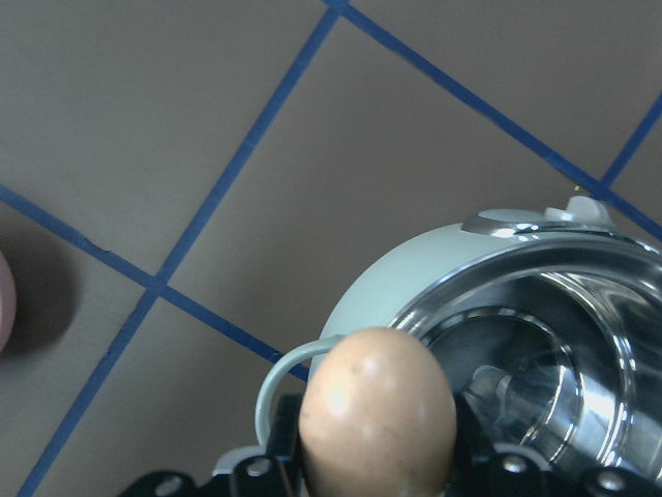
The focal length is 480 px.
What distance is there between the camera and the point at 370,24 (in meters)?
0.34

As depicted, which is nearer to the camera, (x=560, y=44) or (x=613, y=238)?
(x=613, y=238)

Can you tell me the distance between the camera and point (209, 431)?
1.176 ft

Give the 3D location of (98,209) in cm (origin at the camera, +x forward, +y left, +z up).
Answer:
(34.0, 16.8, 2.7)

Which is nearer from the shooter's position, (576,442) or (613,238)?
(613,238)

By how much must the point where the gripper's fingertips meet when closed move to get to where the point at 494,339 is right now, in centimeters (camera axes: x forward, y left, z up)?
(17.1, -9.9, -0.5)

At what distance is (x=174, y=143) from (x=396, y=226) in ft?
0.56

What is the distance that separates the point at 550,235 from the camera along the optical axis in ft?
0.81

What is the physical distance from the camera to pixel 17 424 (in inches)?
13.64

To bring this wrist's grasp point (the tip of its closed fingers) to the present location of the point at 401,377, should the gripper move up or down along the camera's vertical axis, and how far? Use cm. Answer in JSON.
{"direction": "up", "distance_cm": 2.3}

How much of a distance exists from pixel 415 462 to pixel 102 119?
0.32m

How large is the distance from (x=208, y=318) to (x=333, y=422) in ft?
0.80

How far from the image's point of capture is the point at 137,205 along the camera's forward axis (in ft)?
1.12

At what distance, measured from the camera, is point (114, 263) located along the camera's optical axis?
0.34m

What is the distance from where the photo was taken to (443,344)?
0.33 meters

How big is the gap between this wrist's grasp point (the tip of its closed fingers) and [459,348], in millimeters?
185

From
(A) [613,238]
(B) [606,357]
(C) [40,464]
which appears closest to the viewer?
(A) [613,238]

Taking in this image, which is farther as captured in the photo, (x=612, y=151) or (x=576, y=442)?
(x=612, y=151)

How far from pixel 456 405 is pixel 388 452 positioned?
3.3 centimetres

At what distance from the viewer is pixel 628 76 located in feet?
1.19

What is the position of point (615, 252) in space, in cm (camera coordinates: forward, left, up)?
(24.6, -14.4, -0.2)

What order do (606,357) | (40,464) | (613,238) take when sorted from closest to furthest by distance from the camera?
(613,238) → (606,357) → (40,464)

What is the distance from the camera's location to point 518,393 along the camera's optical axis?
0.34m

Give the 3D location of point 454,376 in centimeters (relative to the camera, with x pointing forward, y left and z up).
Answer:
(33.3, -8.3, -8.9)

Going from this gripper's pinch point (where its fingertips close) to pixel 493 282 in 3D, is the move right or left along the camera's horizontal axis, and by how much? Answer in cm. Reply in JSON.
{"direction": "right", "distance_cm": 6.8}

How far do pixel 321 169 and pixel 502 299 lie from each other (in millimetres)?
156

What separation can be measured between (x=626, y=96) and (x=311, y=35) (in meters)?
0.24
